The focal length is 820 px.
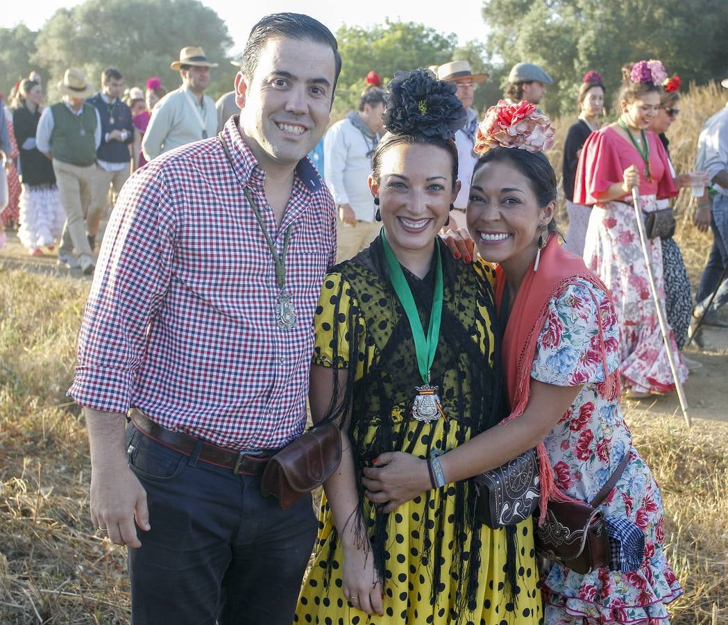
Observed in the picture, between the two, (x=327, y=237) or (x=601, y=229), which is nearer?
(x=327, y=237)

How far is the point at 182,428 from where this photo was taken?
2.09m

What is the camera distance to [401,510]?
7.52 feet

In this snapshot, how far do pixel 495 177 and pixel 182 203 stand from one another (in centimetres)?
97

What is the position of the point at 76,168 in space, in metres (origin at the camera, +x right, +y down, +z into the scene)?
(-3.28, -1.65, 9.32)

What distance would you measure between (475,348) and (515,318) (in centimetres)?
16

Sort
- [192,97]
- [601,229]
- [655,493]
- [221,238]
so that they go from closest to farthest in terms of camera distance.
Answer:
[221,238] → [655,493] → [601,229] → [192,97]

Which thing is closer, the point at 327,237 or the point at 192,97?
the point at 327,237

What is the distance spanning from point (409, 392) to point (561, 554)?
67 cm

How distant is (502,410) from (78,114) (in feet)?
26.6

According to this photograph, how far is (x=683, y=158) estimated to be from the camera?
419 inches

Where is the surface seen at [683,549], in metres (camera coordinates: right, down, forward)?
(1.35, 1.00, 3.45)

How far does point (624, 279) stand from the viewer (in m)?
5.59

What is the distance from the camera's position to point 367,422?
234cm

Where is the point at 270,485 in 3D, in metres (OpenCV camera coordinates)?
(-0.24, 0.45, 2.13)

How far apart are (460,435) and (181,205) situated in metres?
0.99

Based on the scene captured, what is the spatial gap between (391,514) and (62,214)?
950 centimetres

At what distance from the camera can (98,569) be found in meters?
3.36

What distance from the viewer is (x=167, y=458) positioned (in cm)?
210

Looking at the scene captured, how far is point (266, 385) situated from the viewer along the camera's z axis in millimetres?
2113

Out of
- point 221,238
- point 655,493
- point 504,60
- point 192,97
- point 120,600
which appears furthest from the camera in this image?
point 504,60

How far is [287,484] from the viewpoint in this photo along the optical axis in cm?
211
